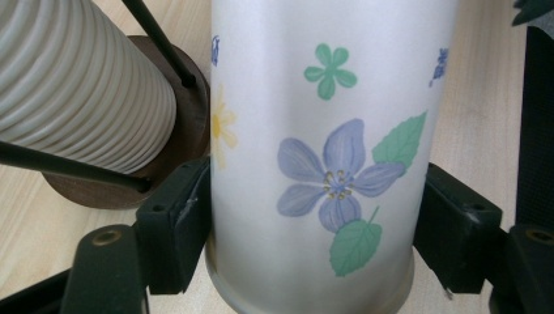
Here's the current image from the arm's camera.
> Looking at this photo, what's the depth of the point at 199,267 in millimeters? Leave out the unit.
153
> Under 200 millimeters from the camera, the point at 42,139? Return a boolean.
true
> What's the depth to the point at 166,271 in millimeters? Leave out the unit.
65
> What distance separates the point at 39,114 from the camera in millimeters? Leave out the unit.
90
